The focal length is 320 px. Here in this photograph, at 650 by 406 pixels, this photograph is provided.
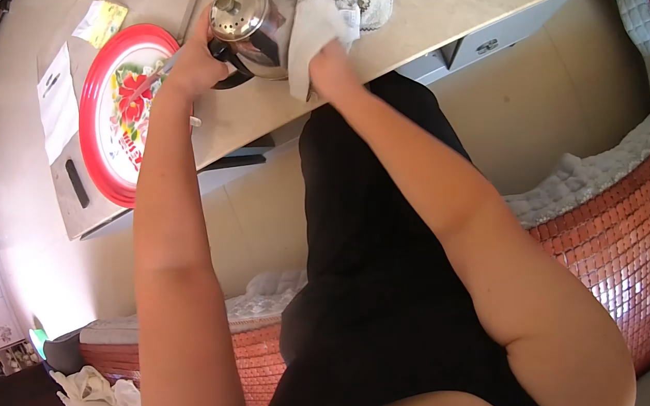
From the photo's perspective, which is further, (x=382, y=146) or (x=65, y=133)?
(x=65, y=133)

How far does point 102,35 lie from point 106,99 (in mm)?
158

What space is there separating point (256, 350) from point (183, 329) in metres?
0.48

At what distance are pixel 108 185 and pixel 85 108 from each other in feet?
0.69

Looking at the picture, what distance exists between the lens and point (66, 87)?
0.64 metres

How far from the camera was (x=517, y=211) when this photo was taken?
1.770 ft

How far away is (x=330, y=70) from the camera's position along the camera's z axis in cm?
36.1

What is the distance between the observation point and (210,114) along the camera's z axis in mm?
557

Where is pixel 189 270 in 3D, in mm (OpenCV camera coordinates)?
(-124, 67, 275)

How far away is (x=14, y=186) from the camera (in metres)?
1.67

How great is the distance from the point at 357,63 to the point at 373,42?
0.04 m

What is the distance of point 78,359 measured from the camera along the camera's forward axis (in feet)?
3.09

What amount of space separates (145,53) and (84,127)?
257mm

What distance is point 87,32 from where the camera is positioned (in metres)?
0.50

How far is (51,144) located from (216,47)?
77.5 centimetres

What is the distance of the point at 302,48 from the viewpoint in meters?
0.36

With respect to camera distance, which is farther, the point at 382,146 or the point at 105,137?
the point at 105,137

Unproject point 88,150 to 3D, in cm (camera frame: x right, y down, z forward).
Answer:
(-56.6, -11.0, 60.5)

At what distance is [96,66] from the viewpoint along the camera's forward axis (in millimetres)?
553

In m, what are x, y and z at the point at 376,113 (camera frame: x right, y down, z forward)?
(0.062, -0.104, 0.363)
